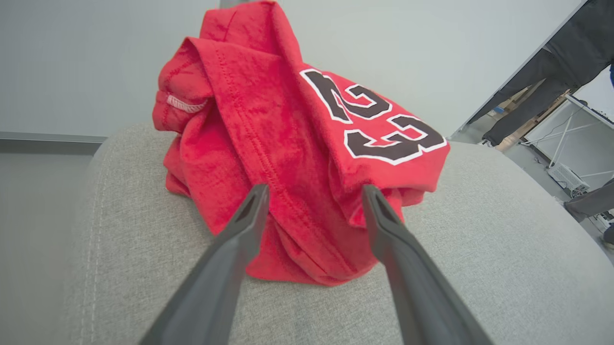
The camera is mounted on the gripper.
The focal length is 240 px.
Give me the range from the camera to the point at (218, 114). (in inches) Roughly 6.7 in from the viewpoint.
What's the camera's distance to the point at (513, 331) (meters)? That's 0.219 m.
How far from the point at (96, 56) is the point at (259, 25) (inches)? About 17.3 in.
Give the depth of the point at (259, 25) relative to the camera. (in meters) Depth: 0.174 m.
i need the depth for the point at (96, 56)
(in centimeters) Maybe 41.5 cm.
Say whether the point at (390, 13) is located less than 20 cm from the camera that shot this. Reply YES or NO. NO.
